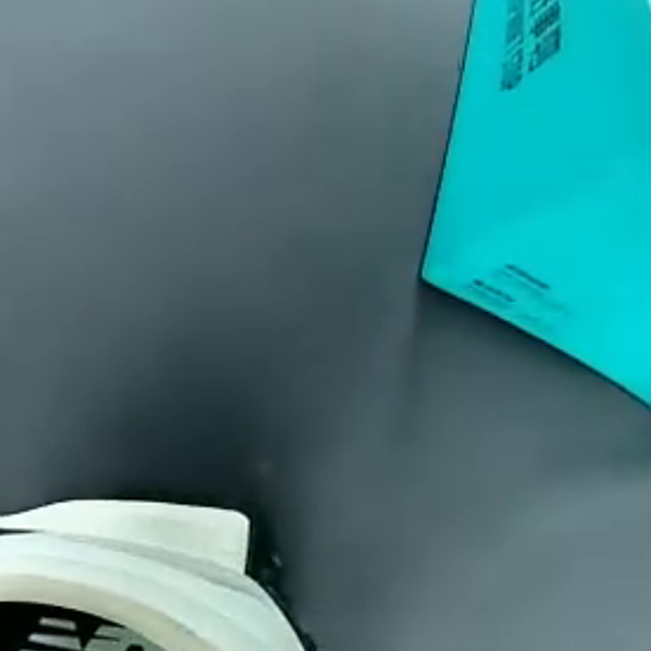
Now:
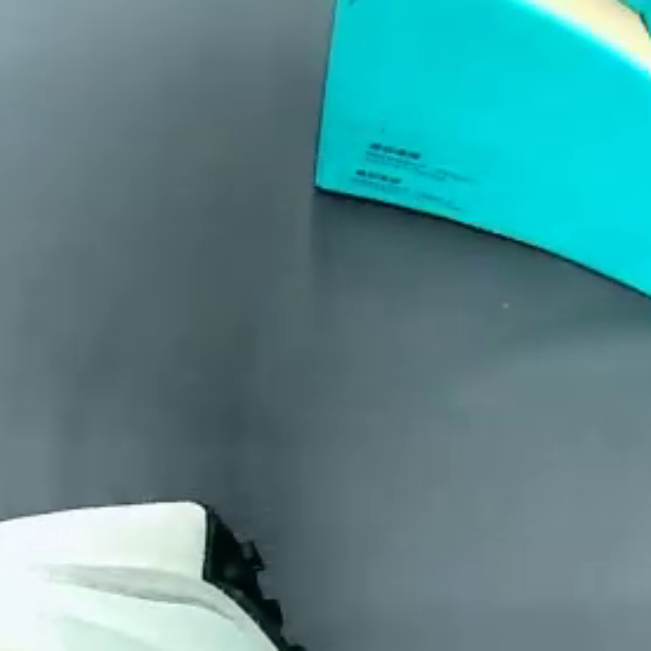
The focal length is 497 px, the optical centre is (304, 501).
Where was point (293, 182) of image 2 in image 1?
[396, 268]
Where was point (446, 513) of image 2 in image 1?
[478, 632]
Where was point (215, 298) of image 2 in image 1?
[298, 385]
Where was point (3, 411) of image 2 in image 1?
[36, 465]
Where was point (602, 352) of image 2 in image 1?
[639, 487]
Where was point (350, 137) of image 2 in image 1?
[484, 251]
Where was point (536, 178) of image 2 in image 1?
[646, 332]
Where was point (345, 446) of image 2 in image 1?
[400, 563]
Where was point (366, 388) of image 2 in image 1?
[431, 506]
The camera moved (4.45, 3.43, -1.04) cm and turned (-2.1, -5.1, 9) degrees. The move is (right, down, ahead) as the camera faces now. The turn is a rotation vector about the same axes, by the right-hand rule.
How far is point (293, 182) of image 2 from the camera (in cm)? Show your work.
Same point in image 1: (396, 268)
Lens distortion: too large to triangulate
Depth ≈ 19.5 cm
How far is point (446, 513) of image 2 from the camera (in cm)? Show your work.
Same point in image 1: (478, 632)
Lens distortion: too large to triangulate
Depth ≈ 22.6 cm
